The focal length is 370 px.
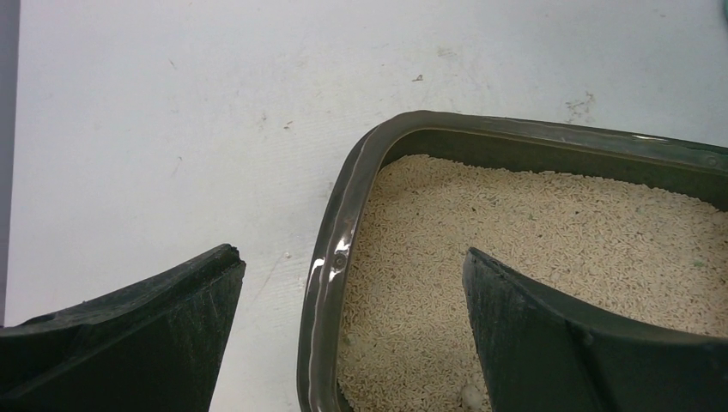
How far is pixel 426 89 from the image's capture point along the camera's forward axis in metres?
0.365

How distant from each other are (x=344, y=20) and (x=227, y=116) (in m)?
0.162

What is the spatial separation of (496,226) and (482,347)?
8.32 inches

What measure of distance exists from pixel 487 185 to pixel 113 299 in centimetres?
29.7

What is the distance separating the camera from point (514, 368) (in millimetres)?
95

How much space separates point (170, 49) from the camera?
0.416m

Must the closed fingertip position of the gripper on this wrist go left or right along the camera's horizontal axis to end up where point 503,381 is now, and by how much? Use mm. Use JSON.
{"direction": "right", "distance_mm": 45}

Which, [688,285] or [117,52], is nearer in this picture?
[688,285]

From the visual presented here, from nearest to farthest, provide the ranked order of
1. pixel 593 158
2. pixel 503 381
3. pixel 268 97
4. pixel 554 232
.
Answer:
pixel 503 381
pixel 593 158
pixel 554 232
pixel 268 97

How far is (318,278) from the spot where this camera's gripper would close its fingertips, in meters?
0.081

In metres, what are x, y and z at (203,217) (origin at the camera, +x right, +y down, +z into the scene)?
(-0.154, 0.007, 0.362)

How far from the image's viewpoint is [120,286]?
0.356m

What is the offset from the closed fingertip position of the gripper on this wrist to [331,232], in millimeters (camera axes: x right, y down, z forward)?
(-13, -4, 80)

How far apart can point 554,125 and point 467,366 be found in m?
0.192

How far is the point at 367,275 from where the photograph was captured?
315 mm

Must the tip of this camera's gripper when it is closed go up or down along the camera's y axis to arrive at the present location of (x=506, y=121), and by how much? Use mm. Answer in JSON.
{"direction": "up", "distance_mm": 76}

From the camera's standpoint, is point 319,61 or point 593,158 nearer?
point 593,158

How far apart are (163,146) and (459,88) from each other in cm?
30.9

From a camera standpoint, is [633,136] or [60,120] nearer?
[633,136]

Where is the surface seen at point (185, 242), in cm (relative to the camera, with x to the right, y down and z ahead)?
(-17.0, 3.1, 35.8)

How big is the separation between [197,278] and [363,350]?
0.723ft

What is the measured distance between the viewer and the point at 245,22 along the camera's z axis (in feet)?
1.353

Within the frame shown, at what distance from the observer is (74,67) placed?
1.402ft

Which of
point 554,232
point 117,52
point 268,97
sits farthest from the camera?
point 117,52

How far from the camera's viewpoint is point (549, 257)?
0.303m

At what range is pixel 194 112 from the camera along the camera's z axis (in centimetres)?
39.2

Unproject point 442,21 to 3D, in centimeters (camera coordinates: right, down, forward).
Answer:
(8.3, -19.5, 38.1)
